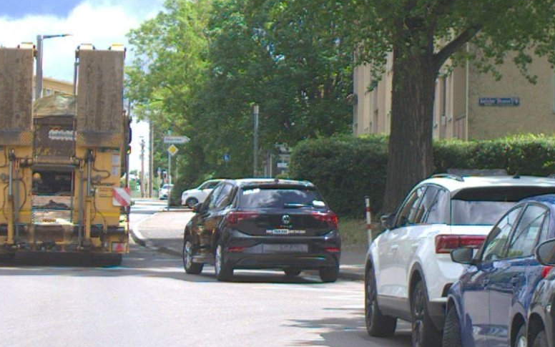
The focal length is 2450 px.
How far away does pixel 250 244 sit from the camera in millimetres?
33946

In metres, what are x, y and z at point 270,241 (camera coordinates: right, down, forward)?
(-0.09, 0.93, 33.60)

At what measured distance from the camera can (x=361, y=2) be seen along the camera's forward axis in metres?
47.5

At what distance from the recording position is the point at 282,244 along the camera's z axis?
111 feet

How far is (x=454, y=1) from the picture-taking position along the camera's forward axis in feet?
140

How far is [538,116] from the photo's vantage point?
57979mm

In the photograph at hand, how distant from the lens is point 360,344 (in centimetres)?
2250

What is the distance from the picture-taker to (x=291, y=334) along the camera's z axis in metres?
24.0

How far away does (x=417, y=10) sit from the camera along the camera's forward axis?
45234 mm

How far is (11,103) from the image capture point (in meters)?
37.9

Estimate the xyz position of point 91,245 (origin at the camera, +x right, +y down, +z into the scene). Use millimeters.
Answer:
(-2904, 1112, 38231)
